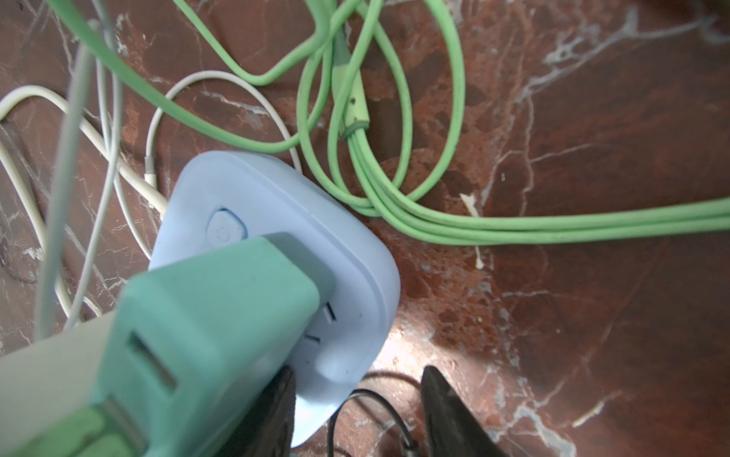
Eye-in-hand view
Looking at the image, how far left or right of the fingertips is the teal plug near 213,316? Measure in inches. Use a full sentence.
The left/right gap between the gripper fingers and the teal plug near 213,316 measures 1.1 in to the left.
Looking at the image, how far left or right of the fingertips is the socket near 276,206? Measure in inches. Use a full sentence.
The left/right gap between the gripper fingers and the socket near 276,206 measures 1.0 in to the left.
The socket near 276,206 is how far from the camera? Measure in inches. Use a full sentence.
The image puts the socket near 276,206 at a depth of 3.3 in.
depth from camera for the teal plug near 213,316
Measure in inches. Use a full sentence.
The estimated depth of the teal plug near 213,316 from the camera is 2.0 in.
Seen from my wrist camera, is the socket near 276,206 above or below my line, and how far? Measure in inches. Use a full sentence.
Relative to where the jaws point in the wrist view, the socket near 276,206 is 2.2 in up.
